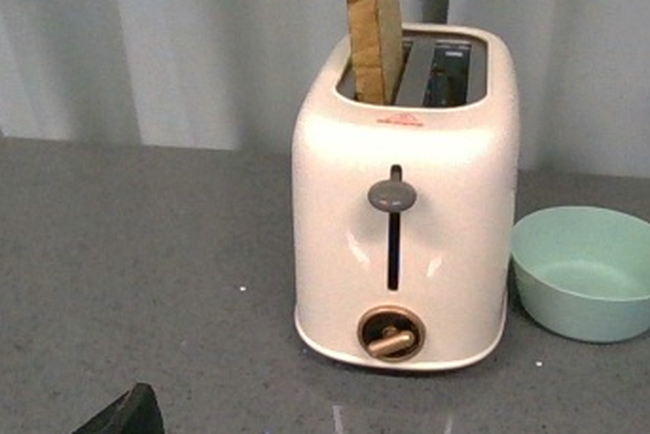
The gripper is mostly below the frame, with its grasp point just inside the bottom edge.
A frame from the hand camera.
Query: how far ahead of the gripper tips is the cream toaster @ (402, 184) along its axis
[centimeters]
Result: 26.7cm.
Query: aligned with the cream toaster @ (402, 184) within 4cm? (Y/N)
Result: N.
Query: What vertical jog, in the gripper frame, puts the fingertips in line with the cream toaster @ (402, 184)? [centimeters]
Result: 8.8cm down.
